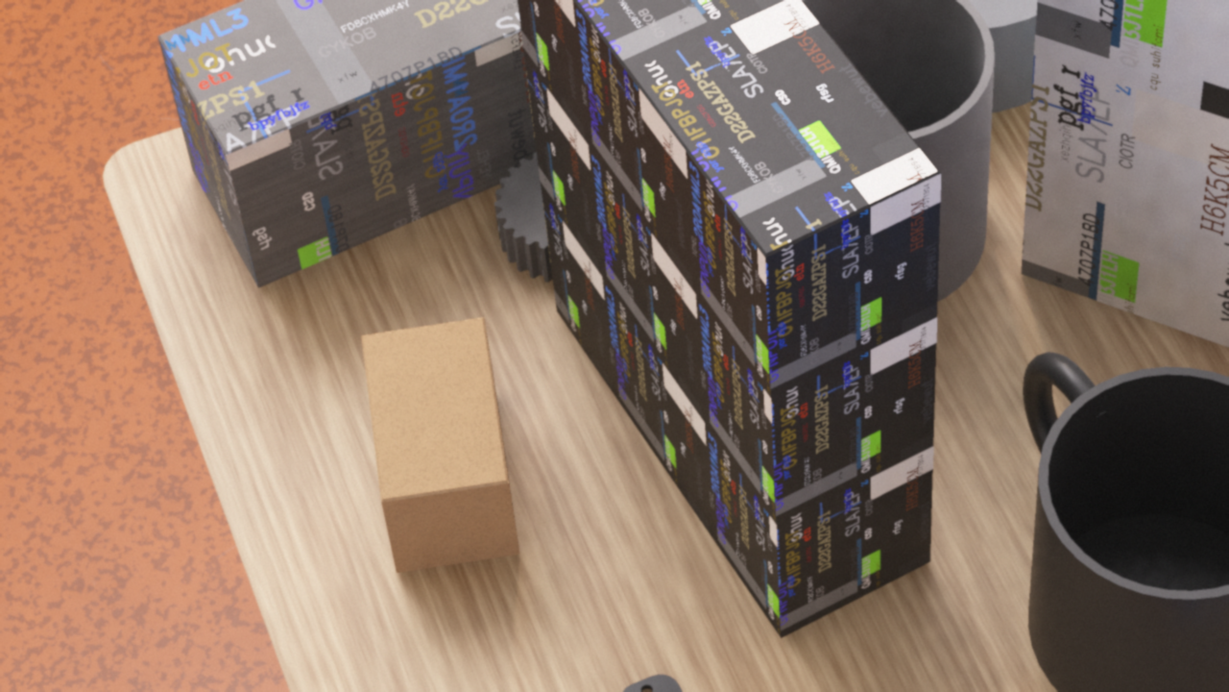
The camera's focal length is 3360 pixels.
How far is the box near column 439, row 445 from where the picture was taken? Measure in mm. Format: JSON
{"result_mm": 1119}
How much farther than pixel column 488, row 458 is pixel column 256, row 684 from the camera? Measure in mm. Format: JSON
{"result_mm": 820}
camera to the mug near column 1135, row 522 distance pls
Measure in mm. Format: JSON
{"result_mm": 1133}
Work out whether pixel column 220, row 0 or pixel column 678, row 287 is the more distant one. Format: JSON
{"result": "pixel column 220, row 0"}
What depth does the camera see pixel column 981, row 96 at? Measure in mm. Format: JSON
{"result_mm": 1127}
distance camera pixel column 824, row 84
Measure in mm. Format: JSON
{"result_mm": 986}
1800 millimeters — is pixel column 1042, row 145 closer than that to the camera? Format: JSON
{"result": true}
